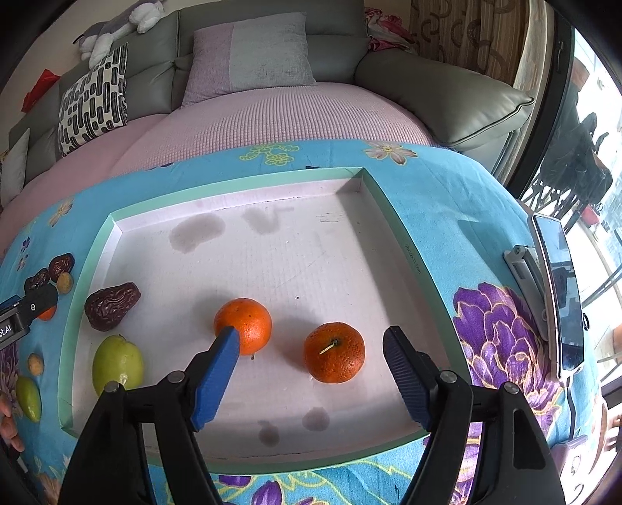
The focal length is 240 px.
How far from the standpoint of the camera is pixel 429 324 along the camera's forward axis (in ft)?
0.475

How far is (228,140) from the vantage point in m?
0.347

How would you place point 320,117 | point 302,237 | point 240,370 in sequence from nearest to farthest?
point 240,370
point 302,237
point 320,117

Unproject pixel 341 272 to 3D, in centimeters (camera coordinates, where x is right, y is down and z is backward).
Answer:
(2.4, 0.4, -18.1)

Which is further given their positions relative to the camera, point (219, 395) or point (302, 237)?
point (302, 237)

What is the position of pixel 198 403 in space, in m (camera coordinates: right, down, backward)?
(-0.037, 0.045, -0.063)

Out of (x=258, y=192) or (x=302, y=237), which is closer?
(x=302, y=237)

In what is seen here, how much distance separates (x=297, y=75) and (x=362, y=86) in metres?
0.237

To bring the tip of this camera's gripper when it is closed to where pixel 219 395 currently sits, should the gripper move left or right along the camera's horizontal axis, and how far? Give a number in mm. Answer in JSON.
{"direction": "left", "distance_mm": 37}

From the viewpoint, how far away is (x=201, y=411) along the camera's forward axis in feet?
0.204

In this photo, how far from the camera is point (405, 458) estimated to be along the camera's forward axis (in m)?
0.102

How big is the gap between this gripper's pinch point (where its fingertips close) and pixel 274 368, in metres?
0.036

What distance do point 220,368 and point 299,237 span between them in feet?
0.449

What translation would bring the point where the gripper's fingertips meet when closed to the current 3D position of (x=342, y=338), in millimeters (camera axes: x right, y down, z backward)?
(16, 2, 7)

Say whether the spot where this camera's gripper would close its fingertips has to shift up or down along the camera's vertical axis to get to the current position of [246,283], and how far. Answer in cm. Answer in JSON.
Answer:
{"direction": "up", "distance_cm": 2.4}

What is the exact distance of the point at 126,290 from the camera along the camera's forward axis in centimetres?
14.8

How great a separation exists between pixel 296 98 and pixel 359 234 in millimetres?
429

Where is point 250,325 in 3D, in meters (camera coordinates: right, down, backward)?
(-0.032, 0.032, -0.125)

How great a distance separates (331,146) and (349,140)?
0.038m

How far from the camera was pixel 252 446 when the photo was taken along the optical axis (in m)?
0.109

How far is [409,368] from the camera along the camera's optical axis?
7.8 cm

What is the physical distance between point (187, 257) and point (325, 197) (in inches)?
5.71

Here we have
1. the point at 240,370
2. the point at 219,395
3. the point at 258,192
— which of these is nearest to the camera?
the point at 219,395

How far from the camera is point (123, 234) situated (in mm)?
210

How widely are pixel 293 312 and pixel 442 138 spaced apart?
44.3cm

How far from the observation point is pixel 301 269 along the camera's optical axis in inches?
7.18

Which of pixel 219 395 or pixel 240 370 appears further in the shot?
pixel 240 370
